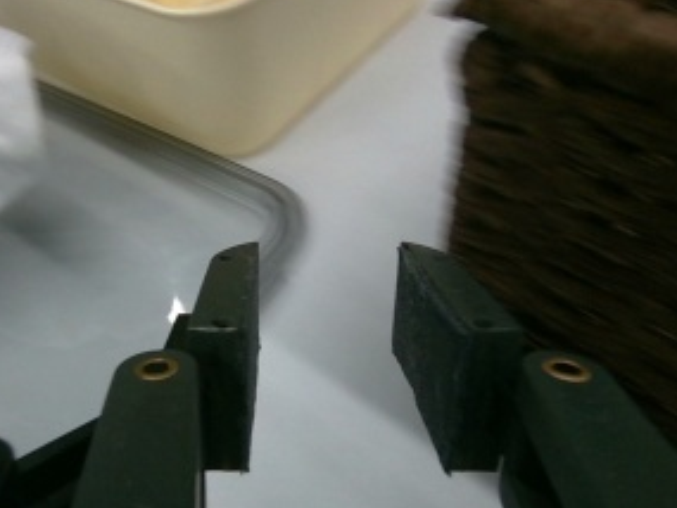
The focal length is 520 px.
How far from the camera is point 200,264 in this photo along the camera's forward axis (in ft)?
0.663

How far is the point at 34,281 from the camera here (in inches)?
7.86

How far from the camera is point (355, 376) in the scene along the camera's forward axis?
17.4 cm

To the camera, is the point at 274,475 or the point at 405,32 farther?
the point at 405,32

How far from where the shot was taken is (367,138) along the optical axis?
0.245 metres

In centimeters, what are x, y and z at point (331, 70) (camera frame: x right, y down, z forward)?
(-0.4, -9.2, 25.9)

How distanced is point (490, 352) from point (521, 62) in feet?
0.165

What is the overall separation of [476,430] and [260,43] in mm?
171

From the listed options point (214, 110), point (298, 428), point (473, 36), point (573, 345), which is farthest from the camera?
point (214, 110)

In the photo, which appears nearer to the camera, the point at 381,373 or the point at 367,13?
the point at 381,373

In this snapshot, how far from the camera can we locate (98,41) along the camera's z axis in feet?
0.725

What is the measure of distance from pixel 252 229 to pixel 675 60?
0.525 ft

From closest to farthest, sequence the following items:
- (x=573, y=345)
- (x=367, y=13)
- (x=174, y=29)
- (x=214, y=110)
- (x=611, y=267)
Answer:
(x=611, y=267) → (x=573, y=345) → (x=174, y=29) → (x=214, y=110) → (x=367, y=13)

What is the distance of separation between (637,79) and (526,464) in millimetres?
57

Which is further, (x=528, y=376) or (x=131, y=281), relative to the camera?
(x=131, y=281)

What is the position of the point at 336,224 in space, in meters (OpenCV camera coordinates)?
(-0.002, -0.012, 0.214)

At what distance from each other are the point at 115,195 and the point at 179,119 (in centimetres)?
4.6

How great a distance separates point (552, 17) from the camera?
0.081 meters

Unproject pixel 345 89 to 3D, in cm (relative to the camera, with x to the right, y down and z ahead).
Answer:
(0.3, -8.6, 26.9)

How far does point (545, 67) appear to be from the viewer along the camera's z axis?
89 millimetres

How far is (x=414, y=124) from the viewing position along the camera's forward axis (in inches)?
9.85

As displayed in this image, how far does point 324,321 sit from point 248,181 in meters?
0.078

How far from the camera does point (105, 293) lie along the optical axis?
0.195m
